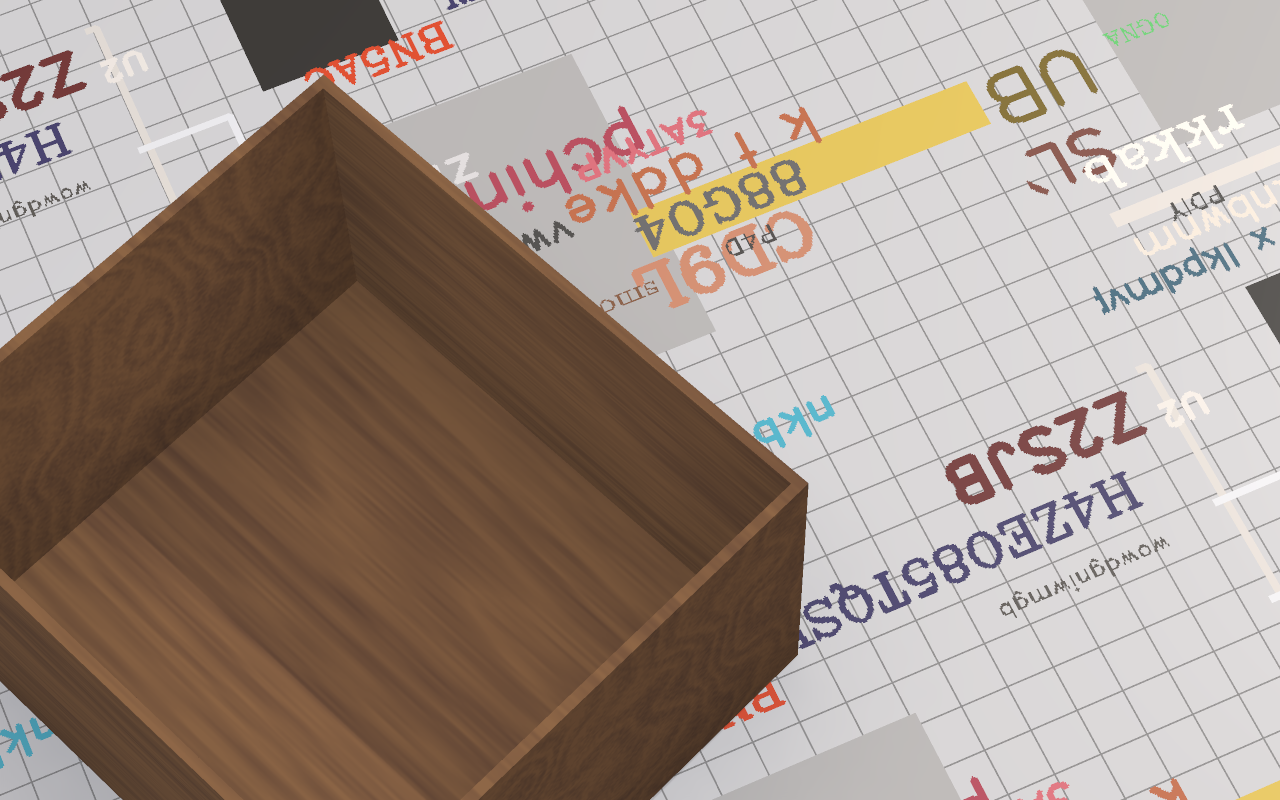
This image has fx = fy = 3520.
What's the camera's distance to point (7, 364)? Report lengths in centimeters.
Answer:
Roughly 69 centimetres.
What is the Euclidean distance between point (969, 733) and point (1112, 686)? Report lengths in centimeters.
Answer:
Roughly 3 centimetres.
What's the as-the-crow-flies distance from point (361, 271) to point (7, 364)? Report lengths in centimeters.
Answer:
Roughly 11 centimetres.
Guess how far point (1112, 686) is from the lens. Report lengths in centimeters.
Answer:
Roughly 74 centimetres.
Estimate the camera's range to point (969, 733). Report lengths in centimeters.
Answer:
Roughly 73 centimetres.
